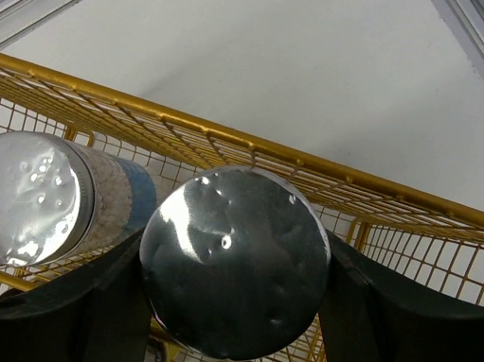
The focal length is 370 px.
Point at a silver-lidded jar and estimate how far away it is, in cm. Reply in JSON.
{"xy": [234, 241], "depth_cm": 10.6}
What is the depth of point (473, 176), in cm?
31.7
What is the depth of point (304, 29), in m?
0.338
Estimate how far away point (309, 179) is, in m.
0.123
